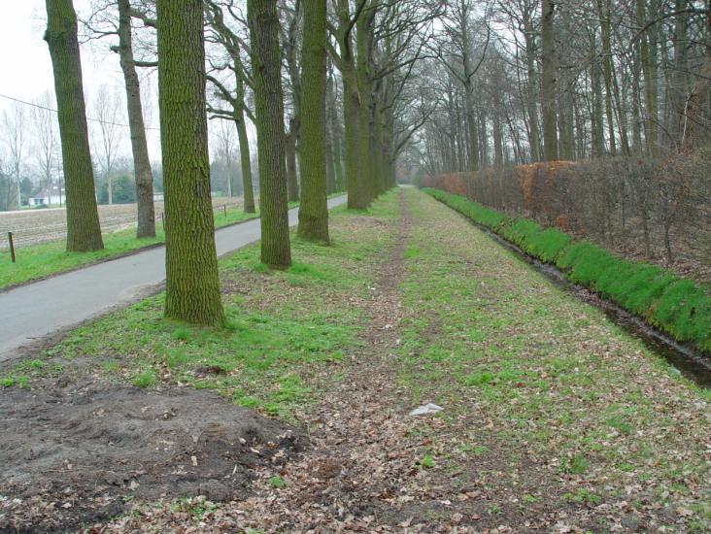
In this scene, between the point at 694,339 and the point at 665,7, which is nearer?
the point at 694,339

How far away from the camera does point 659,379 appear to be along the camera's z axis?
7.22 meters

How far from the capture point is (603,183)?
14352 millimetres

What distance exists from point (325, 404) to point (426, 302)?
5.06 m

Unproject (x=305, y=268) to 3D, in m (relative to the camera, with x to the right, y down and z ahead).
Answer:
(-1.02, 0.03, 12.52)

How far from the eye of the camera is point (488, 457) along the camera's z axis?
527 centimetres

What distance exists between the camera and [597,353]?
8.14 m

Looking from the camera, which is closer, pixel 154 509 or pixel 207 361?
pixel 154 509

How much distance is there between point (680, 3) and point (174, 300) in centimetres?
1859

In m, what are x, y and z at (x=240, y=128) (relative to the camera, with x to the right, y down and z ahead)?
(-5.46, -6.57, 29.17)

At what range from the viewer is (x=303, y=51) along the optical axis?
15.2 metres

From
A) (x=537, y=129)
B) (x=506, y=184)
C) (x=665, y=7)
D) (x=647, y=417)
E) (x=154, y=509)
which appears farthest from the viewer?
(x=537, y=129)

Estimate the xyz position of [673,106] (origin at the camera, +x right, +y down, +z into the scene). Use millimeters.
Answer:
(10162, -5135, 19641)

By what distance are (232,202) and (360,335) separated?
51.4m

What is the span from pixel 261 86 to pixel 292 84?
1883cm

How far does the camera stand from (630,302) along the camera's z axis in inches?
442

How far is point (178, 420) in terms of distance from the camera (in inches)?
209

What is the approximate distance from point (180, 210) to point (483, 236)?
58.7 ft

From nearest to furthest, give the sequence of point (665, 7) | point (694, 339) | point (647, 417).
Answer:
point (647, 417) → point (694, 339) → point (665, 7)

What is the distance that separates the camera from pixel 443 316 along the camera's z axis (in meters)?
10.3

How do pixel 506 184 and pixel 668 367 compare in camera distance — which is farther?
pixel 506 184

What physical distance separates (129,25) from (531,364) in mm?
16065

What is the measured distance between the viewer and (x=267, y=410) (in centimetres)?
609
